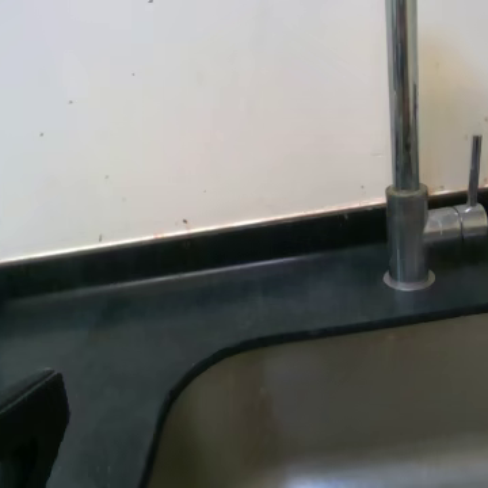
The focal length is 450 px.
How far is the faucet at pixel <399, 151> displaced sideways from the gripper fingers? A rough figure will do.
Lining my fingers up with the faucet at pixel <399, 151> takes a sideways move of 10 cm to the right.
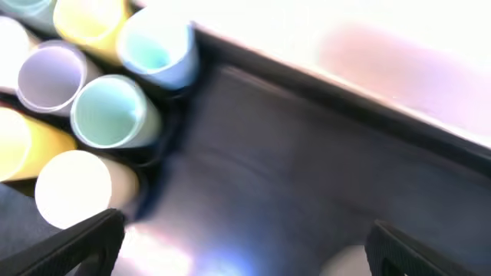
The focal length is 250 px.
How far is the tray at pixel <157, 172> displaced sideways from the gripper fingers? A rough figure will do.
Lining my fingers up with the tray takes a sideways move of 12 cm to the left.
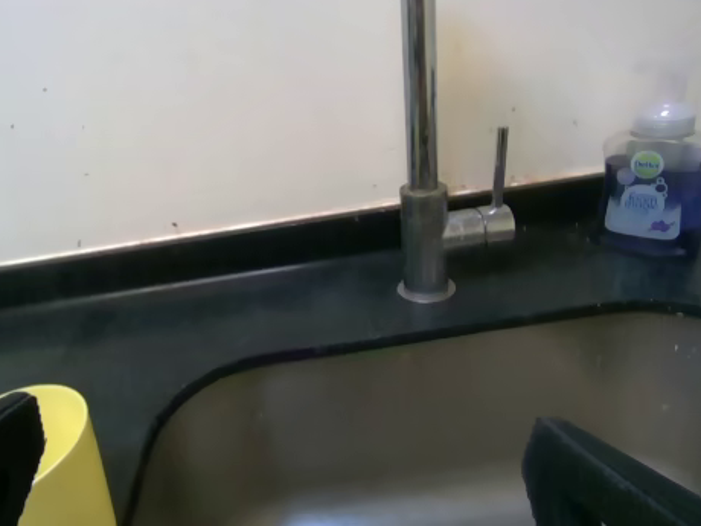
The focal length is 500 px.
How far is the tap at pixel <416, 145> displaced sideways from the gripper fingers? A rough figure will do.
Lining my fingers up with the tap at pixel <416, 145> takes a sideways move of 10 cm to the right.
